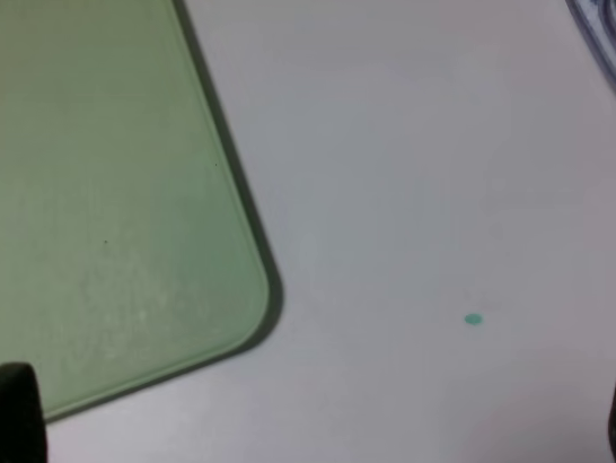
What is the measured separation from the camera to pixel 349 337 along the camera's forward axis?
1.214 ft

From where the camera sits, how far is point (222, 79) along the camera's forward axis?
1.354 feet

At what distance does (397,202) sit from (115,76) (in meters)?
0.189

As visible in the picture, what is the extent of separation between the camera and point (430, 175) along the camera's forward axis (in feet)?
1.260

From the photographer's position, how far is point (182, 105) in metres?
0.412

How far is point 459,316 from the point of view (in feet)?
1.203

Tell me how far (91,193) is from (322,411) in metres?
0.184

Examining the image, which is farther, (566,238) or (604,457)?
(566,238)

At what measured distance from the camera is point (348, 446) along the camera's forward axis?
1.176ft

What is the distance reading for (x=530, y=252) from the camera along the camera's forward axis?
1.208 feet

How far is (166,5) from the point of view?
42.8 cm

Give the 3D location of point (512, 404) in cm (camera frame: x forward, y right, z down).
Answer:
(35.6, 10.5, 8.9)

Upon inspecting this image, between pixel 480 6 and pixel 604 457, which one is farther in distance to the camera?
pixel 480 6

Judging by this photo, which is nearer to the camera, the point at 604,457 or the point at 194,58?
the point at 604,457

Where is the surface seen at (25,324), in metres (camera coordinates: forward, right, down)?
(0.392, -0.161, 0.053)

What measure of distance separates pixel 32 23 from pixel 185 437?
0.900ft

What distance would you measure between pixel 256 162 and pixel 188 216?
0.165 feet

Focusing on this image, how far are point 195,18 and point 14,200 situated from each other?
0.155m

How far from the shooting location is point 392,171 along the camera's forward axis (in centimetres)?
38.7

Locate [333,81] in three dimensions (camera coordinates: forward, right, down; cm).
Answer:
(40.4, 1.5, -8.8)

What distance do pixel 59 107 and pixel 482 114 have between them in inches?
9.92
